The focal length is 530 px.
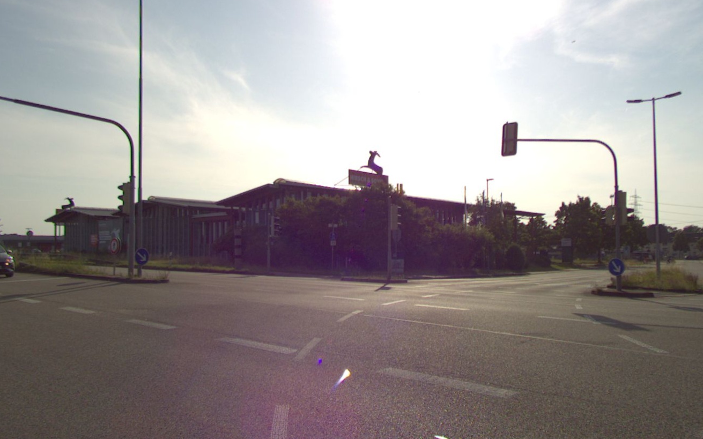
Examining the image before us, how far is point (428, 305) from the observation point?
12480mm

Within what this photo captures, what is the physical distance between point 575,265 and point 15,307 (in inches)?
3087

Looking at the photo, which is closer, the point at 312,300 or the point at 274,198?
the point at 312,300

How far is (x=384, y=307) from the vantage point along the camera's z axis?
39.3 ft

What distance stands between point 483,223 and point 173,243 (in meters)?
41.1

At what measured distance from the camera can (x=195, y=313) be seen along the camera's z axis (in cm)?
1081

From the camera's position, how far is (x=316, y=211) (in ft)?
123

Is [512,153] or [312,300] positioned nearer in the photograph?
[312,300]

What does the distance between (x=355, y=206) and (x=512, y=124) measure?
57.9 ft

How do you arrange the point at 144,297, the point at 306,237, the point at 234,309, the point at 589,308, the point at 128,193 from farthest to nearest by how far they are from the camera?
the point at 306,237 → the point at 128,193 → the point at 144,297 → the point at 589,308 → the point at 234,309

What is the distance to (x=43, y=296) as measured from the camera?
14.6 m

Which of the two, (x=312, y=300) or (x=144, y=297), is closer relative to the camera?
(x=312, y=300)

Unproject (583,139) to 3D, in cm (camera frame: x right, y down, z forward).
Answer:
(832, -279, 1929)

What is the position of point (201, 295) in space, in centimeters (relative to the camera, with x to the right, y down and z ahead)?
(-401, 198, 1423)

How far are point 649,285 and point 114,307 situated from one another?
20140 millimetres

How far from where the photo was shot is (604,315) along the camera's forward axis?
36.3 feet

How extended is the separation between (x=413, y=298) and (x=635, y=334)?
7.34 meters

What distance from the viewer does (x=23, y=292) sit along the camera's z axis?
51.8 ft

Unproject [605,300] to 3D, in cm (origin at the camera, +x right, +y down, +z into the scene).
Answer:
(732, 228, 1541)

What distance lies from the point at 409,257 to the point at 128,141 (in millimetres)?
26386

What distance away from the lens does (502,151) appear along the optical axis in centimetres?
2150

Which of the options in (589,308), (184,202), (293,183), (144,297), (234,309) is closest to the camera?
(234,309)

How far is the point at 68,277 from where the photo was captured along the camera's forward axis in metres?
21.2
